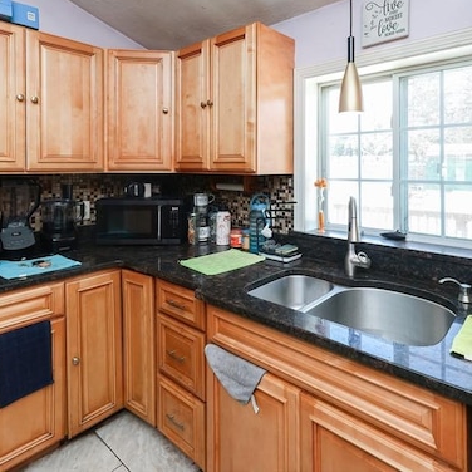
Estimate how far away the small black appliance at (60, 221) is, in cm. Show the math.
Opposite edges: (61, 183), (61, 251)
Real span ≈ 38.8 cm
Span in pixels = 251 − 183 = 68 px
Focal length ≈ 350 px
Distance = focal length × real span / span in pixels = 350 × 38.8 / 68 = 199.7 cm
